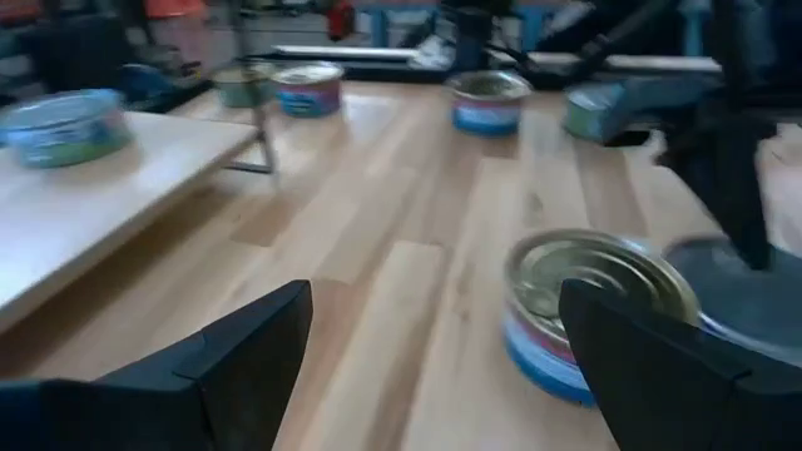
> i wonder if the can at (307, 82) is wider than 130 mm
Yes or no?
no
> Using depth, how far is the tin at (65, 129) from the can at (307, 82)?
Roughly 24.1 cm.
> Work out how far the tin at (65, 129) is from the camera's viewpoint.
Looks like 30.3 cm.
